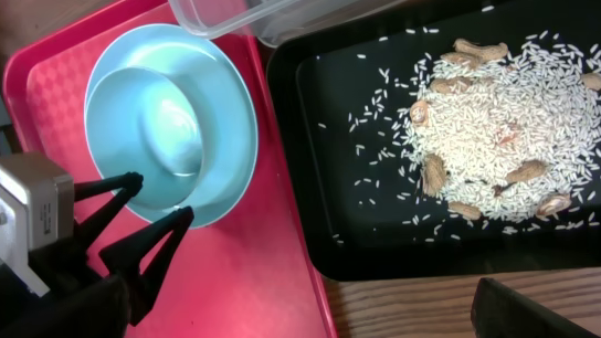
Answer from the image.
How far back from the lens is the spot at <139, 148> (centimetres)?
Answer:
34.2 cm.
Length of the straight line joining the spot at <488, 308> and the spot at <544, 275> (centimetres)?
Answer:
23.6 cm.
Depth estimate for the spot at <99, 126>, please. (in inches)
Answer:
12.4 in.
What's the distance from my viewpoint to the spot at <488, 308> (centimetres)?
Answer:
8.8 cm.
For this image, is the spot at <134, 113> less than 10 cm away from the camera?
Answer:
No.
